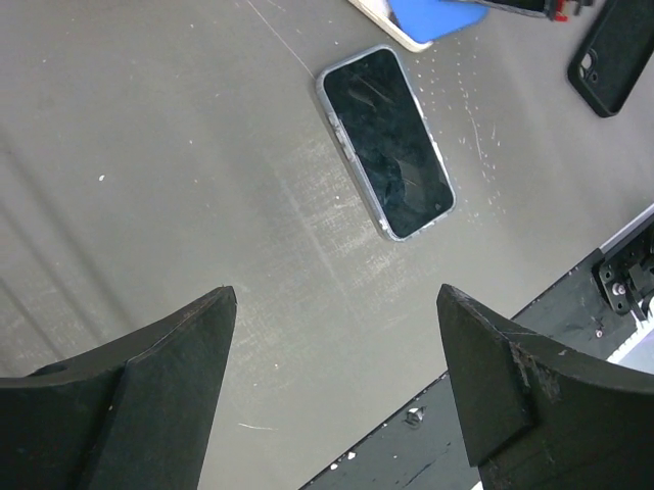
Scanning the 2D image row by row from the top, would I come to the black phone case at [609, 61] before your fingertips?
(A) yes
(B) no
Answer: A
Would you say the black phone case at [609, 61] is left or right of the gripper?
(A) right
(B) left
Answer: A
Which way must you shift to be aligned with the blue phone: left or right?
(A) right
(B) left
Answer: A
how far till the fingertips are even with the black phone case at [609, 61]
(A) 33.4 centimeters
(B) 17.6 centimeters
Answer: A
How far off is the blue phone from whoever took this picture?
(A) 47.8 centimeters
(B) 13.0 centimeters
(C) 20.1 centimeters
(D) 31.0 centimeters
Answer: D
